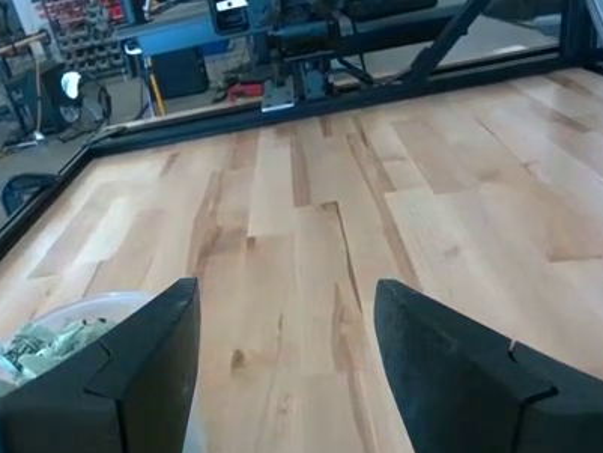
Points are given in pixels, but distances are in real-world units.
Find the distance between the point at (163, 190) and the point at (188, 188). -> 1.0 inches
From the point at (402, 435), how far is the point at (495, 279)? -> 4.4 inches
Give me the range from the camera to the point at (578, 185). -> 13.6 inches
